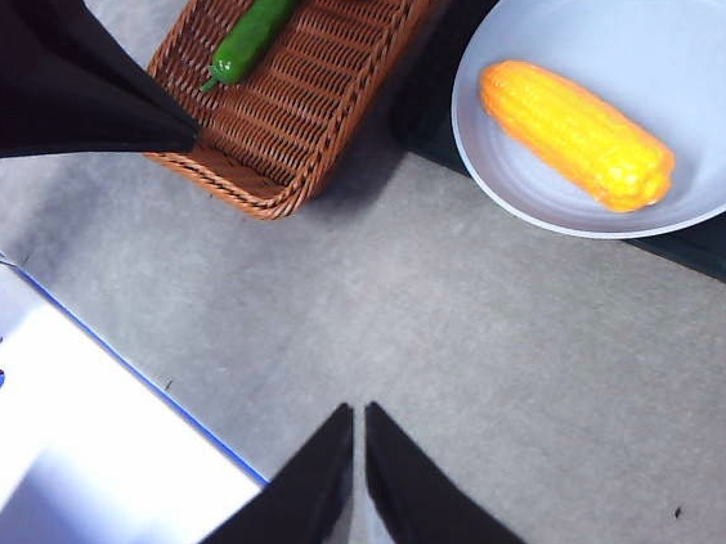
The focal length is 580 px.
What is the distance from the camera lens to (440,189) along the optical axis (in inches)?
15.88

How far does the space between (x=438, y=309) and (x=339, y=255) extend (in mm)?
86

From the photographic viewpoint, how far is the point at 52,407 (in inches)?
19.13

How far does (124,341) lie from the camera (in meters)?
0.48

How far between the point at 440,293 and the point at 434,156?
0.10 metres

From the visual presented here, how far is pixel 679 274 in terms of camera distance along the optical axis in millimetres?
330

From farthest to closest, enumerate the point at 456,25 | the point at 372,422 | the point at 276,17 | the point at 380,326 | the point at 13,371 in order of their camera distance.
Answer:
the point at 13,371 > the point at 276,17 > the point at 456,25 > the point at 380,326 > the point at 372,422

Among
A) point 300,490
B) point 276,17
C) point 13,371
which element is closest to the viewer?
point 300,490

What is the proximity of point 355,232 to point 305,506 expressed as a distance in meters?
0.35

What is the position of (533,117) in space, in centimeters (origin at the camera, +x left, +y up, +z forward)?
(-9.9, 9.0, 34.2)

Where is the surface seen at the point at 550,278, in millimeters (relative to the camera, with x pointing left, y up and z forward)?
(-115, -4, 357)

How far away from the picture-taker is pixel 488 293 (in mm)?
369

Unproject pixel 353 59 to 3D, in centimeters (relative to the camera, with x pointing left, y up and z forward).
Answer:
(0.7, 16.3, 44.9)

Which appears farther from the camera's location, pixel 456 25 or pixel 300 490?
pixel 456 25

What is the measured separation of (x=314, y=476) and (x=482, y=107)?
0.34 metres

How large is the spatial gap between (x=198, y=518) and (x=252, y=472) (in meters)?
0.05

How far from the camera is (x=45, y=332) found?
0.51 meters

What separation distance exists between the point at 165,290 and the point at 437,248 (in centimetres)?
23.1

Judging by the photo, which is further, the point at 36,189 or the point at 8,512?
the point at 36,189

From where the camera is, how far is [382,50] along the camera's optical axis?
0.38 metres

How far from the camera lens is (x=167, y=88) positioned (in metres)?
0.47

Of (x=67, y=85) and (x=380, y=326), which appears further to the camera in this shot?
(x=380, y=326)

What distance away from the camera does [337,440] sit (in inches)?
3.93
